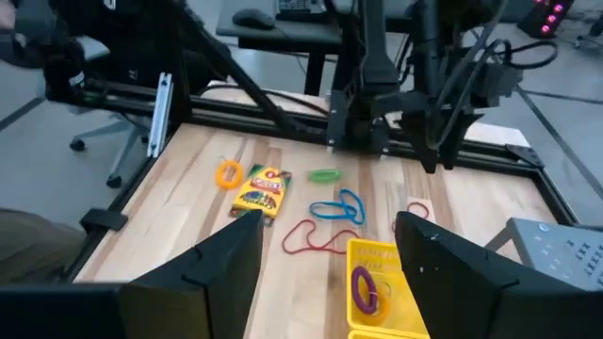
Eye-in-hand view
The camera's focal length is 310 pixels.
Q: Distance of the point at (366, 156) from the lens?
A: ~60.9 centimeters
Q: distance camera the point at (253, 282)
A: ~9.4 centimeters
Q: Depth of the point at (554, 101) from the viewer?
A: ~282.7 centimeters
